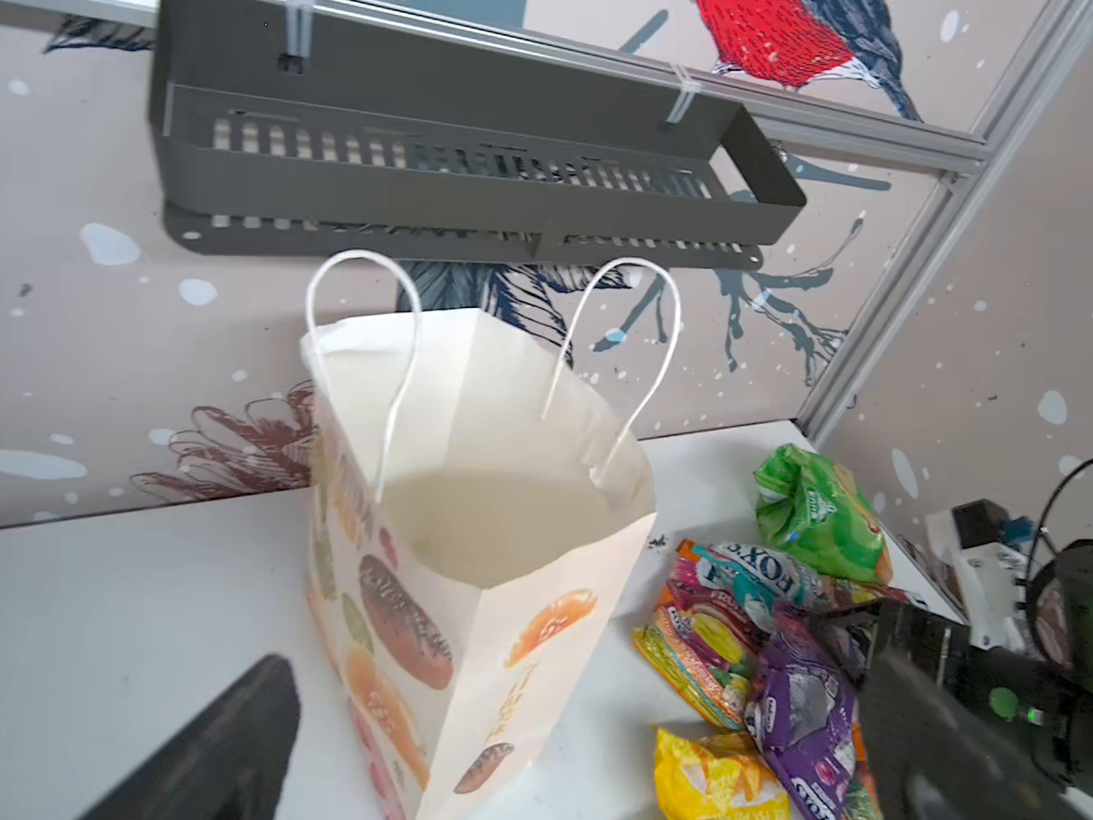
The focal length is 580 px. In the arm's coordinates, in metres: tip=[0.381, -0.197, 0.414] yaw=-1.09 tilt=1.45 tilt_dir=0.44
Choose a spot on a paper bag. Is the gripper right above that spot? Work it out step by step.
Paper bag: pixel (462, 676)
Going straight down, the gripper lands: below the picture
Gap right in the picture ≈ -0.002 m
Gap up in the picture ≈ 0.100 m
Picture right, in the arm's axes = (cos(yaw), sin(yaw)) = (cos(-1.09), sin(-1.09)) = (0.462, -0.887)
Picture up, in the arm's axes = (-sin(yaw), cos(yaw)) = (0.887, 0.462)
Move = gap right × picture right + gap up × picture up = -0.002 × (0.462, -0.887) + 0.100 × (0.887, 0.462) = (0.088, 0.048) m
New position = tip + move = (0.381, -0.197) + (0.088, 0.048) = (0.469, -0.149) m
Distance to move = √(0.088² + 0.048²) = 0.100 m
Lined up (within 0.02 m)? 0.100 ≥ 0.02, so no
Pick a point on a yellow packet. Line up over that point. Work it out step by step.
Yellow packet: pixel (724, 804)
Going straight down, the gripper lands: below the picture
Gap right in the picture ≈ 0.216 m
Gap up in the picture ≈ 0.129 m
Picture right, in the arm's axes = (cos(yaw), sin(yaw)) = (cos(-1.09), sin(-1.09)) = (0.462, -0.887)
Picture up, in the arm's axes = (-sin(yaw), cos(yaw)) = (0.887, 0.462)
Move = gap right × picture right + gap up × picture up = 0.216 × (0.462, -0.887) + 0.129 × (0.887, 0.462) = (0.214, -0.132) m
New position = tip + move = (0.381, -0.197) + (0.214, -0.132) = (0.595, -0.329) m
Distance to move = √(0.214² + (-0.132)²) = 0.251 m
Lined up already (within 0.02 m)? 0.251 ≥ 0.02, so no
